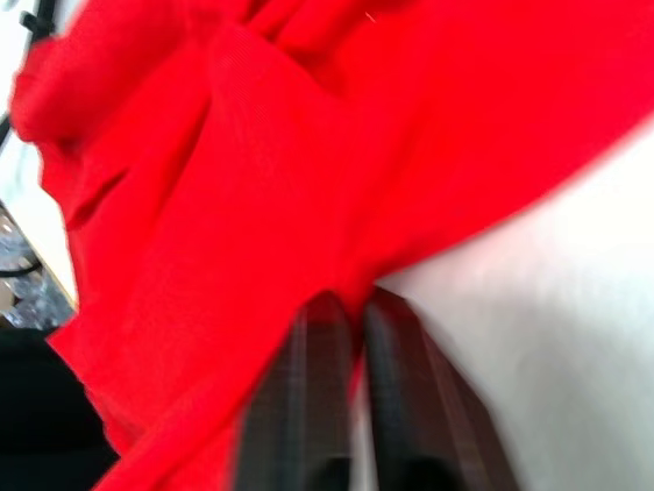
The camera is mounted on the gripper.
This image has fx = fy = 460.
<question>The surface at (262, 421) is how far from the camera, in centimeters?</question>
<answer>6.2 cm</answer>
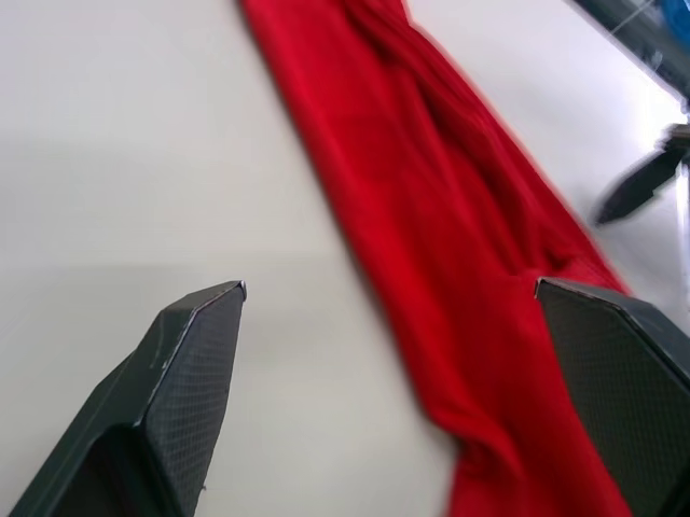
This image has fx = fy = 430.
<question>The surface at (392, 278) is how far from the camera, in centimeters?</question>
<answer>17.7 cm</answer>
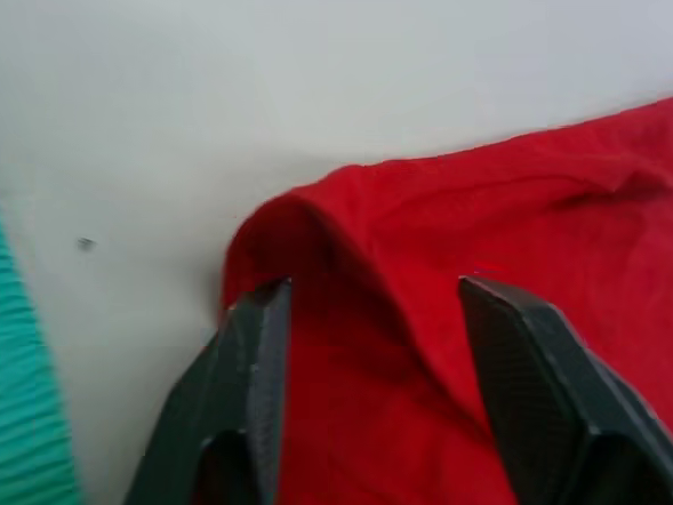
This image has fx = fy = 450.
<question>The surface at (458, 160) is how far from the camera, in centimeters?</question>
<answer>14.6 cm</answer>
